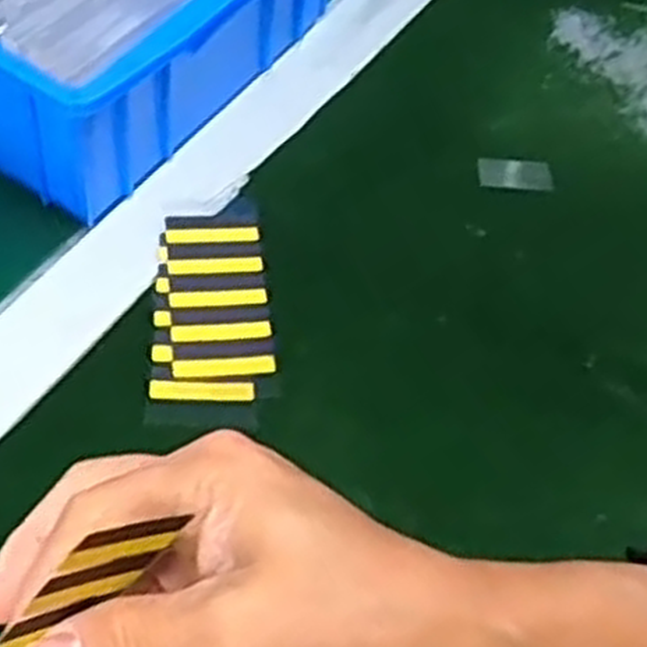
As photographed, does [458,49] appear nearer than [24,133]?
No

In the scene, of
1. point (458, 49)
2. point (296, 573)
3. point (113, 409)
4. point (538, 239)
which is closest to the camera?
point (296, 573)

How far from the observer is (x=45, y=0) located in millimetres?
408

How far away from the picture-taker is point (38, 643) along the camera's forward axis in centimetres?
25.9

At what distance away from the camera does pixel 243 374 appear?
0.40 meters

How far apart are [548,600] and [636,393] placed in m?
0.16

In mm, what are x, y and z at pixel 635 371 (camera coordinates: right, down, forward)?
(122, 18, 423)

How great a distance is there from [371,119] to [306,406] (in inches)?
6.40

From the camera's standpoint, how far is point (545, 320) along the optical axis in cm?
43.0

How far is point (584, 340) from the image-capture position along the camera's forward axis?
42.8cm

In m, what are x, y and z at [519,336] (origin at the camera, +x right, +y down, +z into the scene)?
(0.079, 0.005, 0.428)

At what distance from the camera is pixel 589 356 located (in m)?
0.42

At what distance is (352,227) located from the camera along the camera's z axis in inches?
17.40

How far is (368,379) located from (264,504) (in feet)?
0.48

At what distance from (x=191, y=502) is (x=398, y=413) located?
152mm

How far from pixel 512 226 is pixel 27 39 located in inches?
8.81

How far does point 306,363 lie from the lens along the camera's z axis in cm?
40.7

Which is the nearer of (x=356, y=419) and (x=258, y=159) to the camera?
(x=356, y=419)

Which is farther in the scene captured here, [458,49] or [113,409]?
[458,49]

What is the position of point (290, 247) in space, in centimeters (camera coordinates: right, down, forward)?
(-1.4, -3.2, 43.4)

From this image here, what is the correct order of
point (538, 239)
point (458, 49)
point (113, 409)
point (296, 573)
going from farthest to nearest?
point (458, 49), point (538, 239), point (113, 409), point (296, 573)

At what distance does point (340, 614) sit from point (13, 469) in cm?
16.3

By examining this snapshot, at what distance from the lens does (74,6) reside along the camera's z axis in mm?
409
